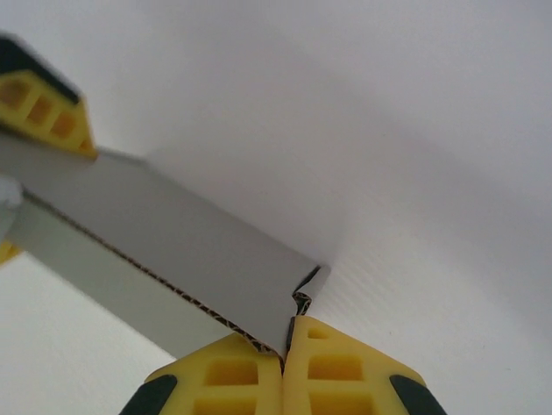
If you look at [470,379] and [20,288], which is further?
[20,288]

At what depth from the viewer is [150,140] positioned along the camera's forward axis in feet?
0.774

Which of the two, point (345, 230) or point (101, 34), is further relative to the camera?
point (101, 34)

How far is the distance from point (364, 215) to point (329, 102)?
2.85 inches

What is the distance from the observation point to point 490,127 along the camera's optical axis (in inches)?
7.38

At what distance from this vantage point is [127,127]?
0.241 m

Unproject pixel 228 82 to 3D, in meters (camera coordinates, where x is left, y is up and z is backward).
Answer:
(0.031, 0.082, -0.226)

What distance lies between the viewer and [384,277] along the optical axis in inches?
7.69

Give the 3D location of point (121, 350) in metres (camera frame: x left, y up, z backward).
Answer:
(0.104, -0.096, -0.229)

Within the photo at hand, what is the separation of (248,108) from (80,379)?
0.217m

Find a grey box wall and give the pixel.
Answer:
[173, 236]

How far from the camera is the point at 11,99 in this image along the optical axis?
126 mm

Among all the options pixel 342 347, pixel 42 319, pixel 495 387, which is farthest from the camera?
pixel 42 319

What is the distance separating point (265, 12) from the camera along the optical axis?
8.79 inches

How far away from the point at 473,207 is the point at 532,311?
62mm

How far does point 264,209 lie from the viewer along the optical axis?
0.214 m

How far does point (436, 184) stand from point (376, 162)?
3.6 centimetres

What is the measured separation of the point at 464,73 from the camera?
0.192m
